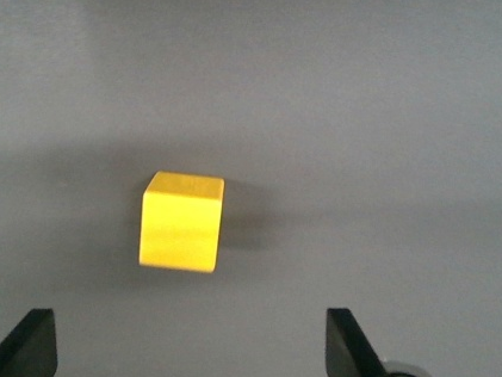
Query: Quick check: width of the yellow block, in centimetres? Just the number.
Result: 4.7
